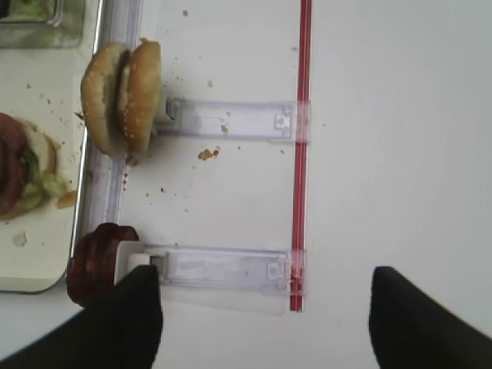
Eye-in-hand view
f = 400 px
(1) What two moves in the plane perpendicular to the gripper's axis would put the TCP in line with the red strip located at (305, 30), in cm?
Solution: 3.9 right and 6.9 up
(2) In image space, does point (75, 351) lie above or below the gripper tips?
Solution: below
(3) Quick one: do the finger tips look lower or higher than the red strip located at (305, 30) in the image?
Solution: lower
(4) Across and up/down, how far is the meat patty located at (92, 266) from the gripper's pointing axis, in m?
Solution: 0.123 left and 0.086 down
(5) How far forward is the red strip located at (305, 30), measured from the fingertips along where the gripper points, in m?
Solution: 0.304
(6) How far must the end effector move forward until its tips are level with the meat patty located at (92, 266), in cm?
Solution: 15.0
